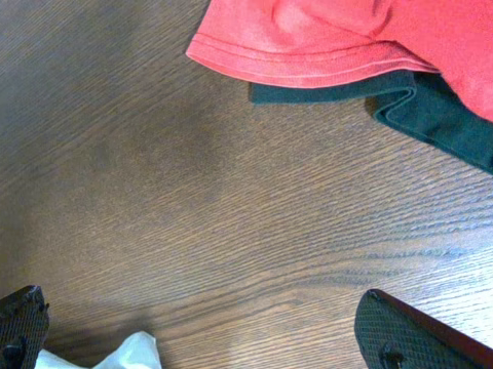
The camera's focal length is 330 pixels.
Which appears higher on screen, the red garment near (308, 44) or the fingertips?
The red garment near (308, 44).
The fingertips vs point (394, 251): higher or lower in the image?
Lower.
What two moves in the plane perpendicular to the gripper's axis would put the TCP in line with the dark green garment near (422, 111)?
12.4 cm to the right, then 3.1 cm up.
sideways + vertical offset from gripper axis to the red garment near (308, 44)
6.6 cm to the right, then 6.4 cm up.
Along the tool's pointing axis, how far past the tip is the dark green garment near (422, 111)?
11.6 cm.
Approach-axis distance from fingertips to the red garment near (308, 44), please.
15.3 cm.
